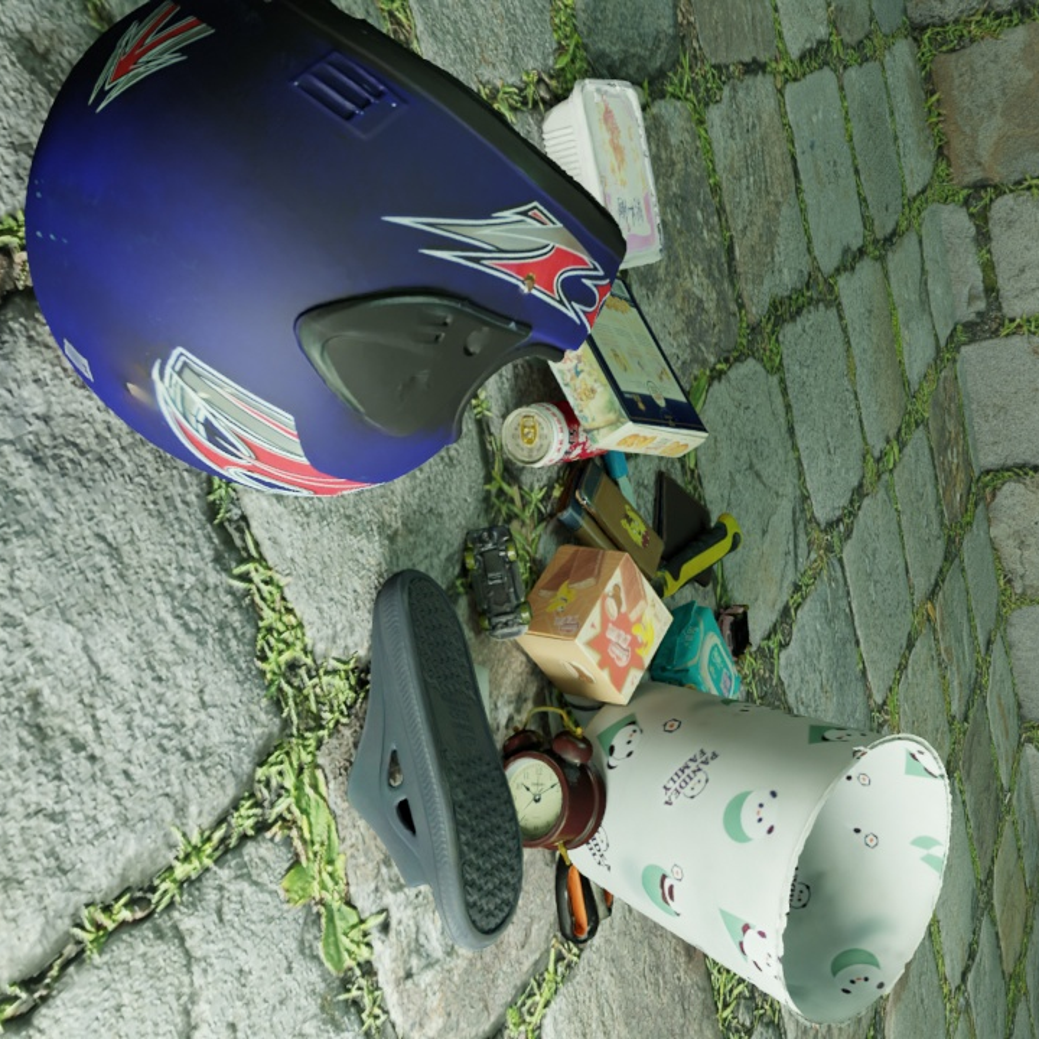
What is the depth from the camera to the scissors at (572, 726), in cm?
113.6
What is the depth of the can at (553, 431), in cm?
115.4
